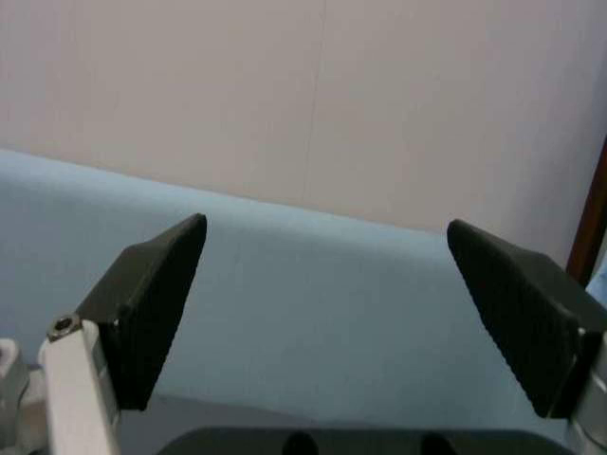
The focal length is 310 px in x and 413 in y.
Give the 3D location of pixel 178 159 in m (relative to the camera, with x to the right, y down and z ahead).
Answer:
(-0.304, -0.129, 0.763)

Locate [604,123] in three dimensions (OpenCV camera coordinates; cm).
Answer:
(77.0, -20.0, 77.1)

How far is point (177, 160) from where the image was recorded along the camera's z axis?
0.762 meters

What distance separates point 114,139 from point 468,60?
87.5cm

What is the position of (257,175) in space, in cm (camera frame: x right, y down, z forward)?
(-10.8, -10.0, 76.9)

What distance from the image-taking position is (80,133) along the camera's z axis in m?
0.745

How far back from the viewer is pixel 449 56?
736 mm

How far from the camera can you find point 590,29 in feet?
2.385

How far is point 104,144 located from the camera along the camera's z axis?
29.42 inches

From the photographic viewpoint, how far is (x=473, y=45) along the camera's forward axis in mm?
730

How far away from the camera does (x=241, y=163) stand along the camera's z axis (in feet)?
2.495

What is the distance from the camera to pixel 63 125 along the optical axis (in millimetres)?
743

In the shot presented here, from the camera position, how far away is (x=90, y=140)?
2.451 feet
